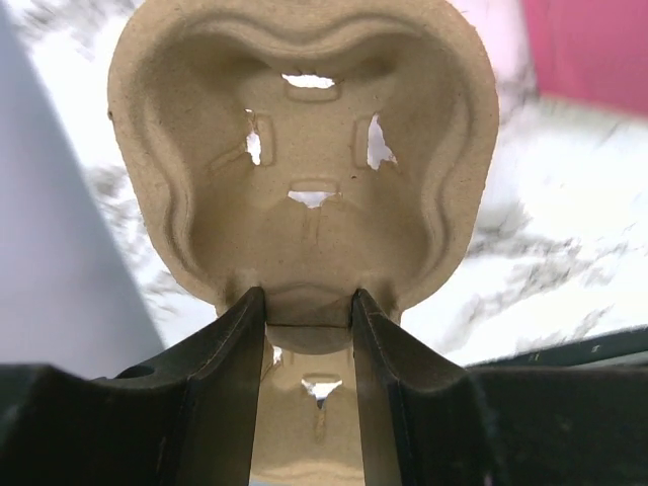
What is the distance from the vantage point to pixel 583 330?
0.293 m

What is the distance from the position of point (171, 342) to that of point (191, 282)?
238 mm

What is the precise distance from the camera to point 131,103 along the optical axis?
0.332 feet

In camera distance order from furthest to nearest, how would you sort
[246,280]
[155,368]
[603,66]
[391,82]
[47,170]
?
[47,170] → [603,66] → [246,280] → [391,82] → [155,368]

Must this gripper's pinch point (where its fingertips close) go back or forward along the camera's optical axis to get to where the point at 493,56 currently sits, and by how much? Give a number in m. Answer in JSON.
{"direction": "forward", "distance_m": 0.103}

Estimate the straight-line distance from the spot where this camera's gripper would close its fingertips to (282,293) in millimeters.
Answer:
13

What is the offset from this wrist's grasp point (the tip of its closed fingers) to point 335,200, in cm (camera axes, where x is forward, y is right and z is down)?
(0.3, 1.0, -3.7)

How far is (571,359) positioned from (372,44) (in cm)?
30.2

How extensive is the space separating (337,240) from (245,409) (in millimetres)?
66

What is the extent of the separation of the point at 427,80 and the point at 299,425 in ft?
0.521

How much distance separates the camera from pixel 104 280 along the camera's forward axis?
33.1 cm

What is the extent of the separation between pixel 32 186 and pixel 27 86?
0.249 feet

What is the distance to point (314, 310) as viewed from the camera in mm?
142

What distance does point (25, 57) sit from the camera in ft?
0.965

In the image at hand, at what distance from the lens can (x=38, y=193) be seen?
305 mm

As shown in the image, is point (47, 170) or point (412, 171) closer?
point (412, 171)

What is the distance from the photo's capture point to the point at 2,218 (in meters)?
0.275

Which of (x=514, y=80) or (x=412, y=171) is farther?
(x=514, y=80)

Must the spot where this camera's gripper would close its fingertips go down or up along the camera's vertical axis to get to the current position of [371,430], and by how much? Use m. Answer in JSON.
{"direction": "down", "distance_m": 0.022}

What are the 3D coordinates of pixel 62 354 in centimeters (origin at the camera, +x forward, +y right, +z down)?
(29.4, -19.8, 8.0)

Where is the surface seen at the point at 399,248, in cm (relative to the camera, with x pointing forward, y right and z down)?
(13.8, 2.5, 0.0)

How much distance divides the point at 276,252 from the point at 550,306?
0.238 m

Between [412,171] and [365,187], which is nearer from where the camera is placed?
[412,171]

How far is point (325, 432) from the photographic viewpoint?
0.188m

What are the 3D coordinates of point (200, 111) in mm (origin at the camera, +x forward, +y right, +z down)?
(121, -39, -42)

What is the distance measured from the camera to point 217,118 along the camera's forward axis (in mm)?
128

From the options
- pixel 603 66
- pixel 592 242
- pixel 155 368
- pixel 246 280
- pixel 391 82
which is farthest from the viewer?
pixel 592 242
